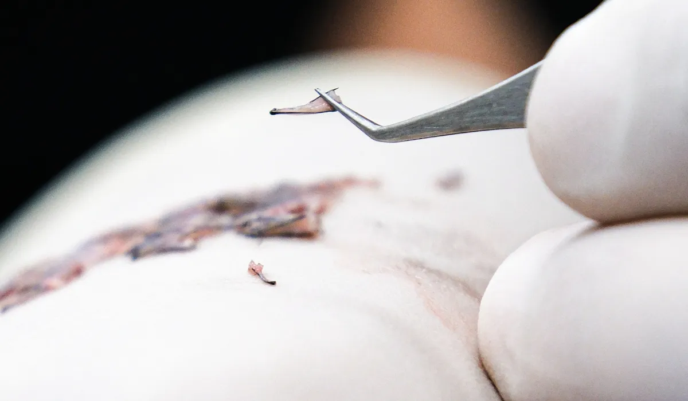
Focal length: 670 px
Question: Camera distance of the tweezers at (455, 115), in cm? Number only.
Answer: 10.0

